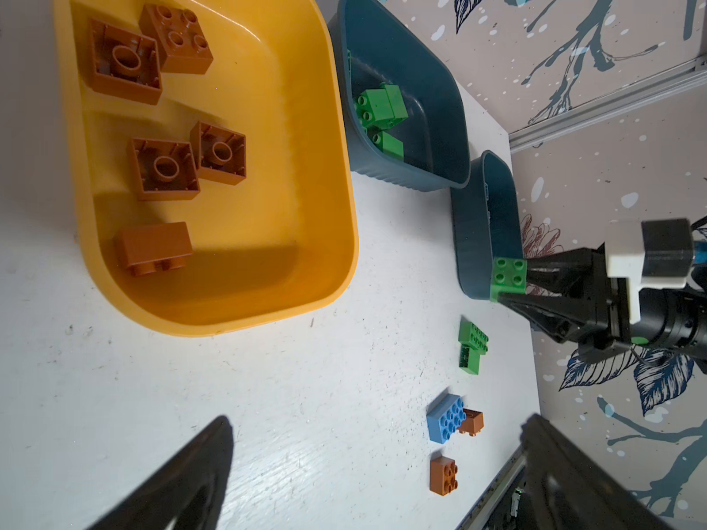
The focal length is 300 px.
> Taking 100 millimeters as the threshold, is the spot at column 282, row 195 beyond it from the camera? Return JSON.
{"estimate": true}
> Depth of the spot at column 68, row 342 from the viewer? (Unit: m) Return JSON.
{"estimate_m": 0.176}
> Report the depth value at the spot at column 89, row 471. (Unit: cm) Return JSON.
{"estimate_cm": 17.7}
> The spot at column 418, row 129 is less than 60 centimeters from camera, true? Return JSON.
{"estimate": true}
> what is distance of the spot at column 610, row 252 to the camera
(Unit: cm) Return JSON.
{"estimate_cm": 20.1}
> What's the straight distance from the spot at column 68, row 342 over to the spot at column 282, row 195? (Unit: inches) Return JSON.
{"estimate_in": 6.5}
